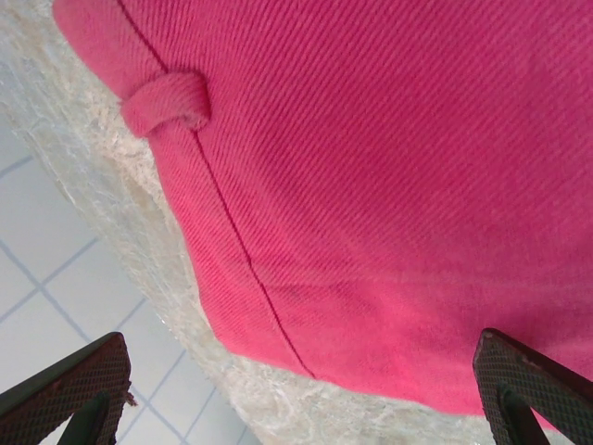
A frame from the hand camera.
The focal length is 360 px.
[request] What is the depth value of point column 214, row 44?
[reply] 89 mm
[request] What is the depth value of point column 123, row 222?
[reply] 187 mm
[request] What is the depth value of point column 233, row 422?
[reply] 404 mm
[request] What is the depth value of point column 174, row 232?
[reply] 171 mm
[request] What is the depth value of point column 105, row 295?
[reply] 282 mm
[request] What is the depth value of point column 211, row 102?
[reply] 98 mm
[request] How far does the camera sit from point column 466, row 77?
[reply] 70 mm
[request] Find the distance between point column 233, row 422 and point column 174, row 232.
[reply] 318 mm
